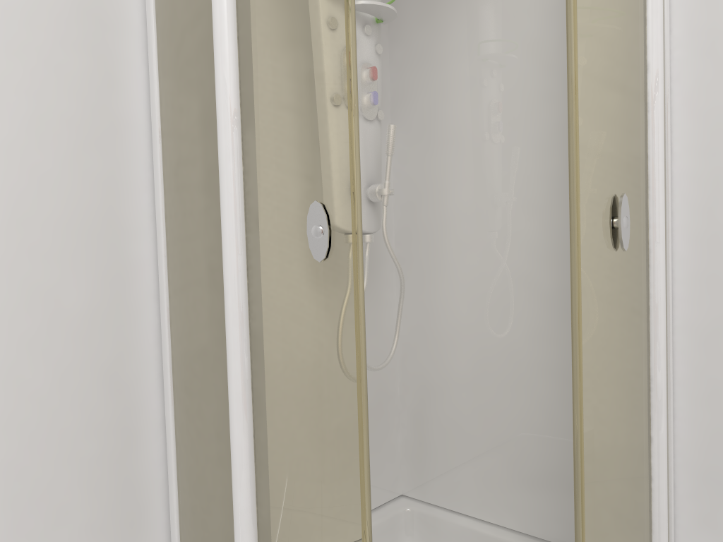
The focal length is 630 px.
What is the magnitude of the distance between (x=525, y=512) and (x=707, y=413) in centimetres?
59

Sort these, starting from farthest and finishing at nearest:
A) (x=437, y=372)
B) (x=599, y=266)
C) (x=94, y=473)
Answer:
(x=437, y=372)
(x=94, y=473)
(x=599, y=266)

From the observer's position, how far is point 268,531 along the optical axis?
1.20 metres

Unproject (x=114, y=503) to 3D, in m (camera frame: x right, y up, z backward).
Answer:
(-0.55, -0.52, -1.39)

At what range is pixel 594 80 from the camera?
1153mm

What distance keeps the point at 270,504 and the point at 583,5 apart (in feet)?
3.59

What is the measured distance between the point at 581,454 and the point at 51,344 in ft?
3.51

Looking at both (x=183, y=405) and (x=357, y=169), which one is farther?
(x=183, y=405)

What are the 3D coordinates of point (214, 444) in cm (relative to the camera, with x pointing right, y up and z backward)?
(-30, -36, -129)

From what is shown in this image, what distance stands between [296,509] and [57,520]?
532mm

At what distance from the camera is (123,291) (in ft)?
4.61

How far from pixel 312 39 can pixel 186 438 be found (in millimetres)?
876

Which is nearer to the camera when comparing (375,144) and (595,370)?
(595,370)

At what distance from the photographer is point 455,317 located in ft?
6.32

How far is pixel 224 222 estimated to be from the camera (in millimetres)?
1189

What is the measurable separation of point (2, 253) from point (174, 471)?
60 cm

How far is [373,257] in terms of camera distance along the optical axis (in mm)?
1995

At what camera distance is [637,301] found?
126 centimetres

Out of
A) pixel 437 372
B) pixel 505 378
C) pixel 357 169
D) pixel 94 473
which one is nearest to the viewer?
pixel 357 169

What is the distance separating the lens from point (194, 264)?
1302 mm

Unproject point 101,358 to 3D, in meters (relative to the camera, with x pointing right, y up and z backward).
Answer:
(-0.57, -0.19, -1.37)

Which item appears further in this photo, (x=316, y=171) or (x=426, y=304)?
(x=426, y=304)

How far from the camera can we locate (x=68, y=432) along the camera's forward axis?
1318 millimetres
